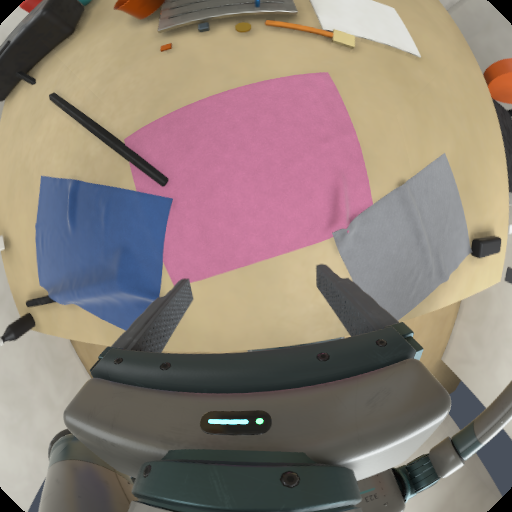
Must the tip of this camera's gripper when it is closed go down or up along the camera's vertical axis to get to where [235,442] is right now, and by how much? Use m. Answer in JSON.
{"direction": "down", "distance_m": 0.018}

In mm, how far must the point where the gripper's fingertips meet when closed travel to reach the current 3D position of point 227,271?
238

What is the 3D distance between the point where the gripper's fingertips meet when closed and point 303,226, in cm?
24.8

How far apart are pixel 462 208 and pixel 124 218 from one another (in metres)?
0.928

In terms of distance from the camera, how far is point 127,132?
0.359 m

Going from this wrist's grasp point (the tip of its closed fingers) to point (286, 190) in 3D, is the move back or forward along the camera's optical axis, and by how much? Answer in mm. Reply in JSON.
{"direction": "forward", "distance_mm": 191}

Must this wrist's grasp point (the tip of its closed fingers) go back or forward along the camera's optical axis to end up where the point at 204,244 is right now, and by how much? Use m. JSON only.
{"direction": "forward", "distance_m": 0.218}

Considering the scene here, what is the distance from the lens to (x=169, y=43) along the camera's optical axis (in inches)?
11.39

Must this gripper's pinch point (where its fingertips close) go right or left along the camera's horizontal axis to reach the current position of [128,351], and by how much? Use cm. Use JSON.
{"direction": "left", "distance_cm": 5.4}

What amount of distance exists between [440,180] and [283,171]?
0.447 metres

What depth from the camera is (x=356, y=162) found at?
0.380m

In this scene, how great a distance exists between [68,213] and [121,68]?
420 mm

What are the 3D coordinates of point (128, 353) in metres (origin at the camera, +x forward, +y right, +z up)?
(0.073, -0.056, -0.043)

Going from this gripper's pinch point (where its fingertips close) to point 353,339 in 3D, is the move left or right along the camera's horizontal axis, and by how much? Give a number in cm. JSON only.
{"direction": "right", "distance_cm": 4.1}

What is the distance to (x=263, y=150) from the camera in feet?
1.239

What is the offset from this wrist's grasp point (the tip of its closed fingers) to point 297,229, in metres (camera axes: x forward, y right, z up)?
(0.210, 0.088, 0.081)

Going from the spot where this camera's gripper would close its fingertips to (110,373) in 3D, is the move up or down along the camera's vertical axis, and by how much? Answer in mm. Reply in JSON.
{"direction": "down", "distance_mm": 19}

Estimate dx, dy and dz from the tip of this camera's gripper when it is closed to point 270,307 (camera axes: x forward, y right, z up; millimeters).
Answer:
(254, 36, -89)

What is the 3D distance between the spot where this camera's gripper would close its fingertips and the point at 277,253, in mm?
229

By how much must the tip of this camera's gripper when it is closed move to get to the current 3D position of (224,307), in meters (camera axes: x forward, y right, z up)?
(0.254, -0.069, -0.090)
